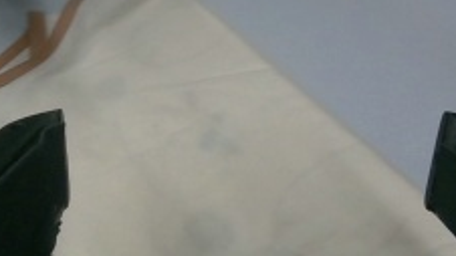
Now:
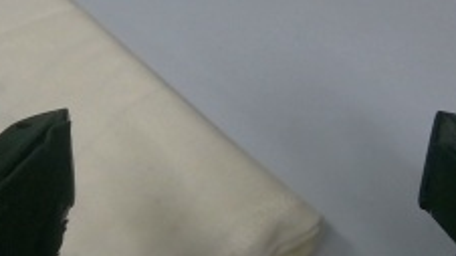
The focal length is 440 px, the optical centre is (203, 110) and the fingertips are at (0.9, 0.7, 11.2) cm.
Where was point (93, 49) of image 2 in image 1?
[295, 103]
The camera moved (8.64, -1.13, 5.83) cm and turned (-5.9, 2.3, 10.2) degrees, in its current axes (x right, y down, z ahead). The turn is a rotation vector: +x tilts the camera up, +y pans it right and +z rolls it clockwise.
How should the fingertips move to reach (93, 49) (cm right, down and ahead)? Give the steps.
Same point in image 1: (295, 103)
Lens distortion: small
Without the rotation = (295, 103) rotated by (5.9, -2.3, -10.2) degrees = (271, 43)
Shift in x = 271 - 93 = 178 px
Pixels from centre = 271 - 203 = 68 px
Depth = (focal length * move right - pixels from centre * move ahead) / shift = (440 * 8.64 - 68 * 5.83) / 178 = (3801.6 - 396.44) / 178 = 3405.16 / 178 = 19.1 cm
Right of the camera = (x - centre x) * depth / focal length = (93 - 203) * 19.1 / 440 = -4.8 cm
Down from the camera = (y - centre y) * depth / focal length = (49 - 110) * 19.1 / 440 = -2.6 cm
Offset = (right, down, depth) - fingertips = (-4.8, -2.6, 19.1) - (0.9, 0.7, 11.2) = (-5.7, -3.3, 7.9) cm
If I closed now, would that point be between the fingertips? no
